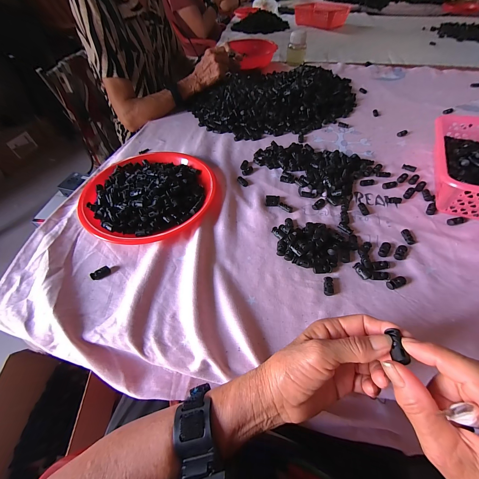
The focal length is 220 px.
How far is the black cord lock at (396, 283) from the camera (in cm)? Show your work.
Edge pixels: (386, 286), (406, 279)
Physical size ≈ 3.2 cm
Apparent size = √((406 - 386)² + (286 - 279)²) = 21 px
Depth = focal length × physical size / apparent size = 220 × 3.2 / 21 = 33.5 cm
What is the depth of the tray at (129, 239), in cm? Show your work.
Edge pixels: (77, 216), (216, 181)
Physical size ≈ 29.4 cm
Apparent size = √((216 - 77)² + (216 - 181)²) = 143 px
Depth = focal length × physical size / apparent size = 220 × 29.4 / 143 = 45.2 cm
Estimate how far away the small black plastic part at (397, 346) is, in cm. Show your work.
Edge pixels: (390, 328), (404, 365)
Physical size ≈ 3.4 cm
Apparent size = √((404 - 390)² + (365 - 328)²) = 40 px
Depth = focal length × physical size / apparent size = 220 × 3.4 / 40 = 18.7 cm
